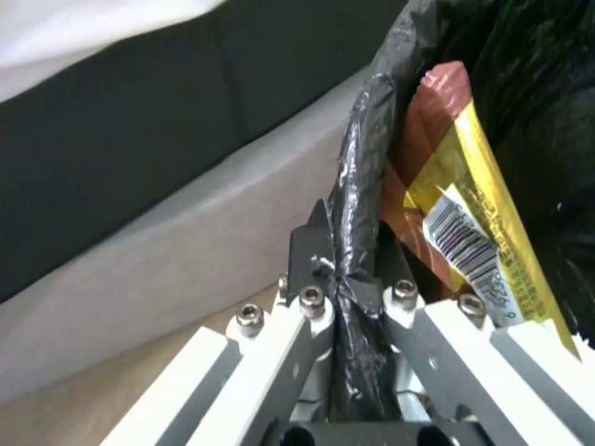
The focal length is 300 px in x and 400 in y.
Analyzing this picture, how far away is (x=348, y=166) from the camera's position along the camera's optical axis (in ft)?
0.39

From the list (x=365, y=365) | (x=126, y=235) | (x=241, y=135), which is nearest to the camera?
(x=365, y=365)

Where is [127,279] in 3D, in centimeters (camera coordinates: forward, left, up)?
(32.9, 18.8, -4.3)

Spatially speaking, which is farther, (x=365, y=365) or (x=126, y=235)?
(x=126, y=235)

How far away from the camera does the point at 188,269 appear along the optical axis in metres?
0.37

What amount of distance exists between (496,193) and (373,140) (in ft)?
0.17

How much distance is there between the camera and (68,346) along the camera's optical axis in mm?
329

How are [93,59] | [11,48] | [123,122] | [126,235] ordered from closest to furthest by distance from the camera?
1. [11,48]
2. [93,59]
3. [123,122]
4. [126,235]

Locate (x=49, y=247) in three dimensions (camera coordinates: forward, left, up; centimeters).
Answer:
(27.6, 23.1, -1.4)

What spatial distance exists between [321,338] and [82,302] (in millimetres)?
321

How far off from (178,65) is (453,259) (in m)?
0.25

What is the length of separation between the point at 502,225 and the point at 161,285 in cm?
35.0

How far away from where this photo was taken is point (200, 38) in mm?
270

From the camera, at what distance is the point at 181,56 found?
26.7 centimetres

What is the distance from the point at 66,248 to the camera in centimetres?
28.5

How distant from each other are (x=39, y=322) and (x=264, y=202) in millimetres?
252

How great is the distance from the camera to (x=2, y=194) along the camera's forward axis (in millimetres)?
237

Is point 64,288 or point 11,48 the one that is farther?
point 64,288

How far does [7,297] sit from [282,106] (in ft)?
1.05

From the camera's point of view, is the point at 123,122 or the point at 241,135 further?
the point at 241,135

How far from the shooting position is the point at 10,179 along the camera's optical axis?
0.771 feet

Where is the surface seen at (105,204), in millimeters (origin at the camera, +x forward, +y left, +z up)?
(290, 188, 17)

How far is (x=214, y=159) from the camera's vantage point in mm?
340
